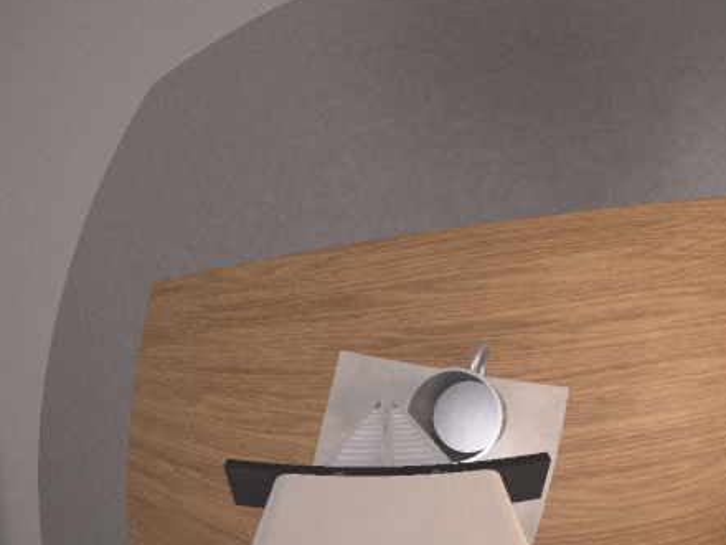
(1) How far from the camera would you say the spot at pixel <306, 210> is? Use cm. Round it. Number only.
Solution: 189
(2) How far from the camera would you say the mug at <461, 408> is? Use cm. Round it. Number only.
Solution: 38
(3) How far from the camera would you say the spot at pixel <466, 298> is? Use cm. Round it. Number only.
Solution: 43
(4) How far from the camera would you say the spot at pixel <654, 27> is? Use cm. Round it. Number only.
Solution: 138
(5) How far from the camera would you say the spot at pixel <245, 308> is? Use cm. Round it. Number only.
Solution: 57
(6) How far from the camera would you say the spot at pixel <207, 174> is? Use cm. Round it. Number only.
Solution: 251
